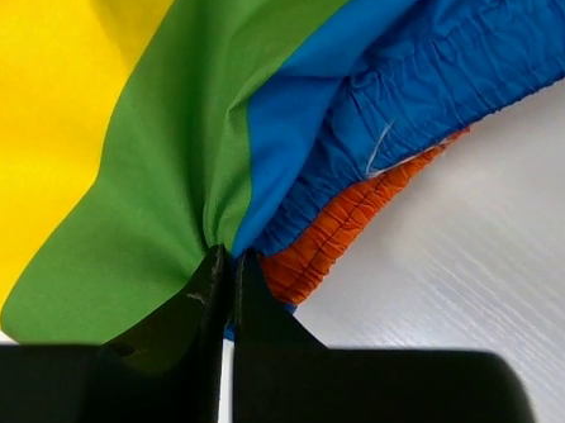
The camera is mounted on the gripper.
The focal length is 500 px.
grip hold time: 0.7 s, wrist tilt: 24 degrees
Prompt: Estimate the camera's range to pixel (355,209). Reply in plain English.
Response: Estimated at 15.6cm.

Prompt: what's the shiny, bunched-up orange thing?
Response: a gathered band of fabric

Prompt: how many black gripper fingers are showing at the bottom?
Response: there are two of them.

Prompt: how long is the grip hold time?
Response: the grip hold time is 0.7 s.

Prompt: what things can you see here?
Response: colorful fabric, black gripper fingers, a pale surface

